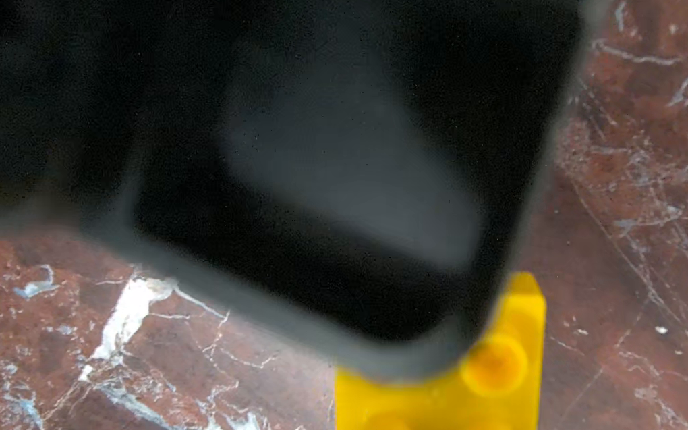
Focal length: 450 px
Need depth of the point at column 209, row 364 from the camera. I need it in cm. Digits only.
17.3
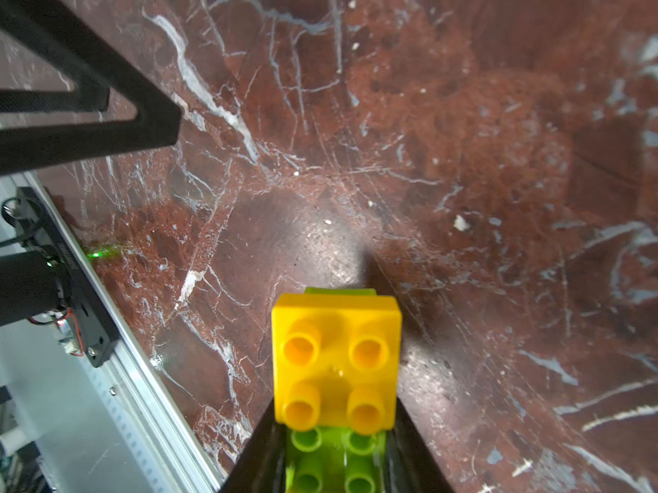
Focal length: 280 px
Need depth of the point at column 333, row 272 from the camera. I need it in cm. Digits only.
15.4
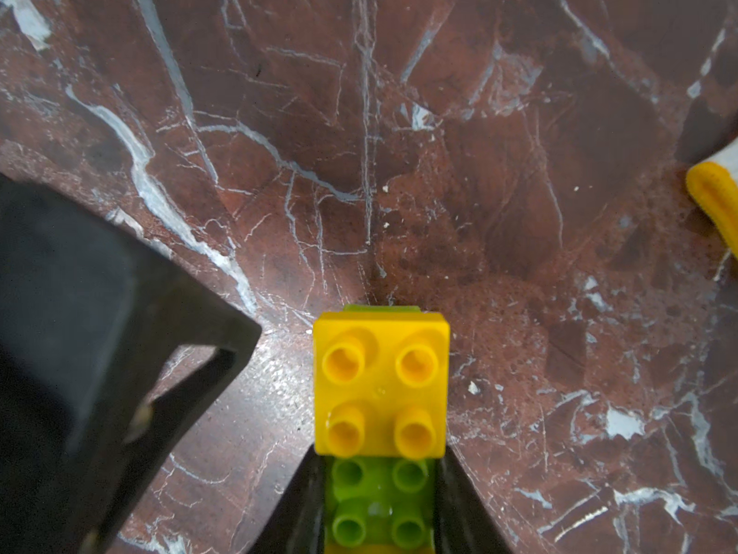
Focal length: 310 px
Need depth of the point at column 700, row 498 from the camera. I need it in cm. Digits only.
15.7
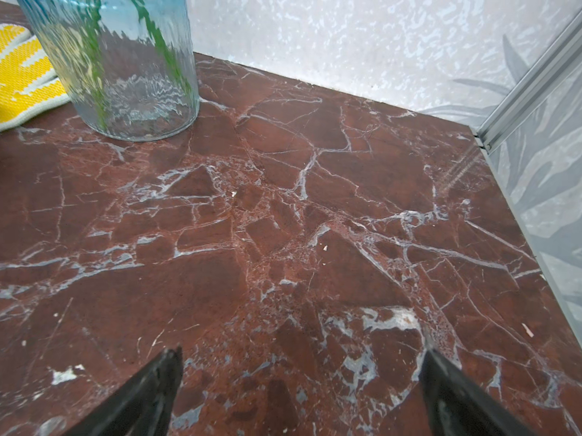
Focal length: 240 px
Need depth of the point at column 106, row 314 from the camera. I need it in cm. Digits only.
17.2
